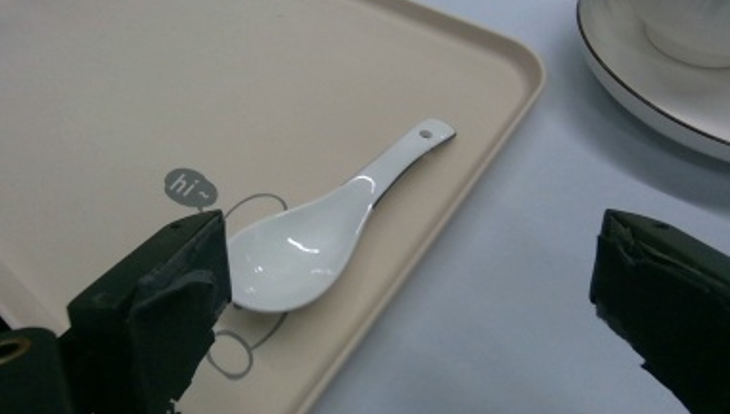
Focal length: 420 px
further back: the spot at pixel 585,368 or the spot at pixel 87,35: the spot at pixel 87,35
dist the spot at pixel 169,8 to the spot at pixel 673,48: 326 millimetres
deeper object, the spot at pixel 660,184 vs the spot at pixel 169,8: the spot at pixel 169,8
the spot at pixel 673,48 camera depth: 231 millimetres
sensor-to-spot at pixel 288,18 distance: 283 millimetres
